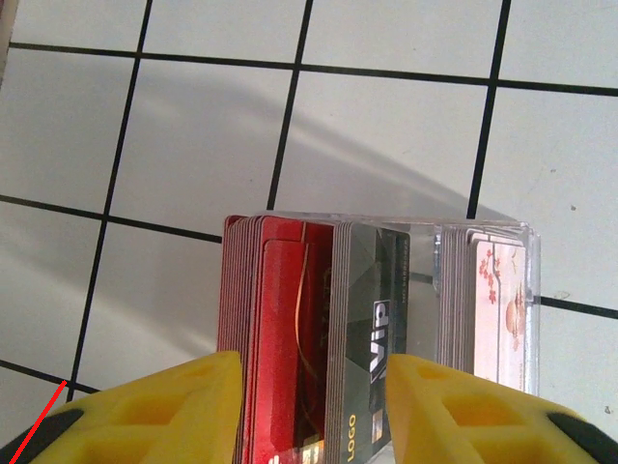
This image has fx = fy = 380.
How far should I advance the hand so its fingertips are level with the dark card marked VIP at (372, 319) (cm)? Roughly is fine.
~4 centimetres
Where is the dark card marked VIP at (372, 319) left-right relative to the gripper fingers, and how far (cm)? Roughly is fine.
2 centimetres right
